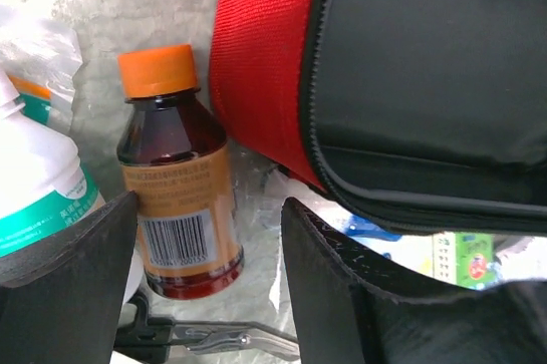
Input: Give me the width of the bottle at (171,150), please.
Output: approximately 4.1 cm
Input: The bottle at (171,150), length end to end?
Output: approximately 9.8 cm
